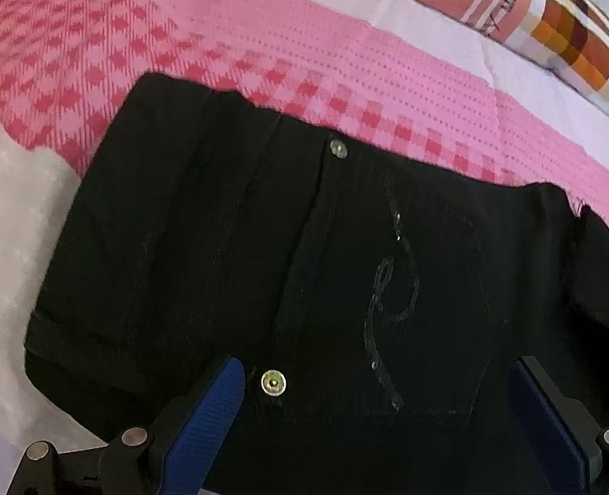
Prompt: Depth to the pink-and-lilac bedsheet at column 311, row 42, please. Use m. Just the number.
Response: 0.276

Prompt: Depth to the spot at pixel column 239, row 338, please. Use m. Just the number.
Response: 0.134

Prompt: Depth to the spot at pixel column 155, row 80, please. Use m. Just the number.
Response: 0.151

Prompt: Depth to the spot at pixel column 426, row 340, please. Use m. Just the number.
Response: 0.158

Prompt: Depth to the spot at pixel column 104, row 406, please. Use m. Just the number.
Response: 0.106

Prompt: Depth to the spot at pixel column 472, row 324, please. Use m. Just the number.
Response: 0.170

